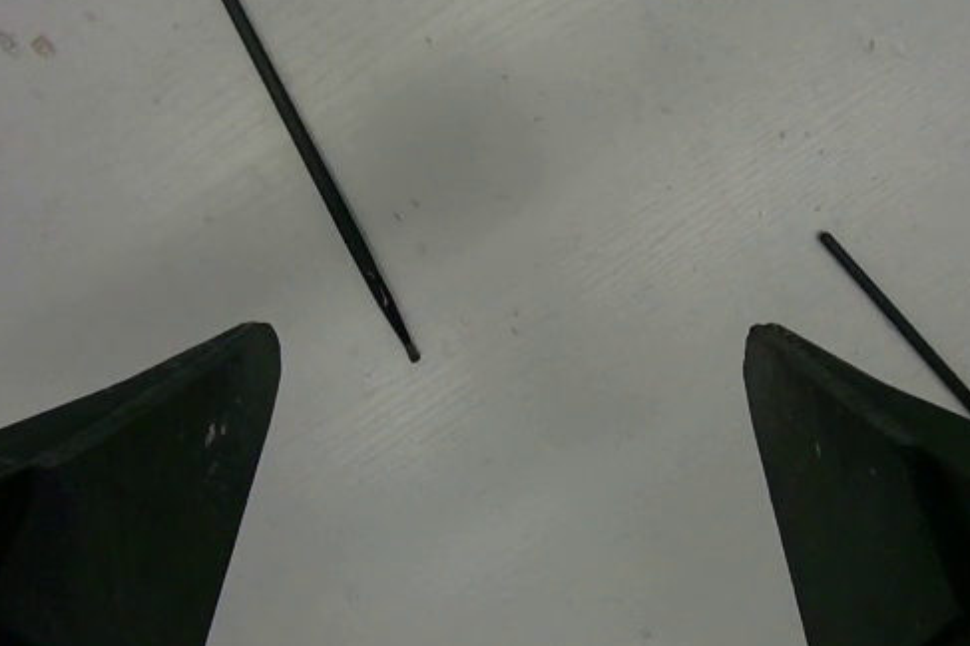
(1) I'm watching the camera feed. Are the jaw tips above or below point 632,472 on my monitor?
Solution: Above.
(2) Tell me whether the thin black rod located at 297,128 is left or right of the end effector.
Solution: Left.
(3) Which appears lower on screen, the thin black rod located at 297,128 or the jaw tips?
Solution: The jaw tips.
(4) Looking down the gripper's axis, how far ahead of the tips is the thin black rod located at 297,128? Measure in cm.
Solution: ~11.3 centimeters.
